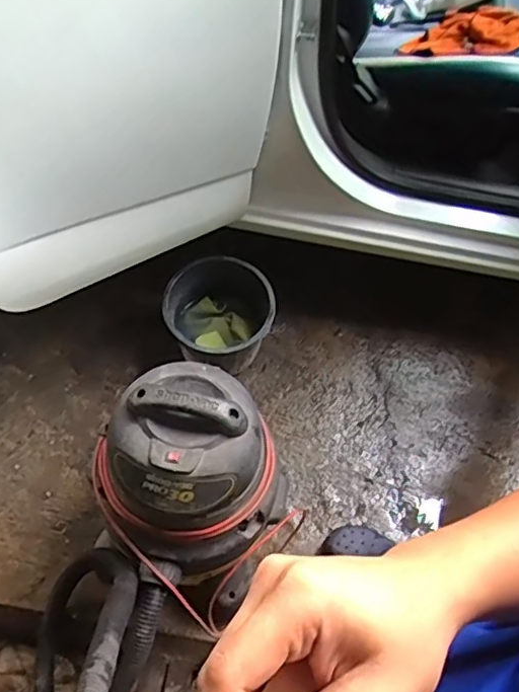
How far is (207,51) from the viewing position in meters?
1.034

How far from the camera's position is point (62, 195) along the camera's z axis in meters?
1.129

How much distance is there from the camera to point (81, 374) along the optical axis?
1574mm

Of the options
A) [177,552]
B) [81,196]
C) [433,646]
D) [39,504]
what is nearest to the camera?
[433,646]

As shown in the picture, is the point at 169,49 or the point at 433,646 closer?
the point at 433,646

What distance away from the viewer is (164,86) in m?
1.087

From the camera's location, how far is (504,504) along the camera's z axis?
362 mm

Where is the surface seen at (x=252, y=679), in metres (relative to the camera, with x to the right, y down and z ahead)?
(-0.003, 0.134, 0.234)

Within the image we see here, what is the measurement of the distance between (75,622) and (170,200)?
0.963 meters

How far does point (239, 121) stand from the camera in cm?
118.4

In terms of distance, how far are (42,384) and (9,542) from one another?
16.02 inches

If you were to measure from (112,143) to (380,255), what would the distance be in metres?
0.798

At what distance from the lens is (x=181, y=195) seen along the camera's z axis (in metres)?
1.302

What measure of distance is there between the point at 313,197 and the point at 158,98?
0.478 metres

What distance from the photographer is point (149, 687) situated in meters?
1.249

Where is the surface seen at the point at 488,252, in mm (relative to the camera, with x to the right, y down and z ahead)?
(620, -253, 1600)

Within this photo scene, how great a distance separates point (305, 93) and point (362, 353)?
2.592 feet

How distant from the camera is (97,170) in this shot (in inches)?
45.39

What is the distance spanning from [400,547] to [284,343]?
136.0 cm

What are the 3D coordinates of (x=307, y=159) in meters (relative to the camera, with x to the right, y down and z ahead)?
(0.108, -0.418, 1.322)

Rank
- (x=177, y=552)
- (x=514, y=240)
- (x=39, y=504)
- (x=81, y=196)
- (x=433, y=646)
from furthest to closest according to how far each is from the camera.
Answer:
1. (x=514, y=240)
2. (x=39, y=504)
3. (x=81, y=196)
4. (x=177, y=552)
5. (x=433, y=646)

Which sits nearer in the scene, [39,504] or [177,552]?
[177,552]
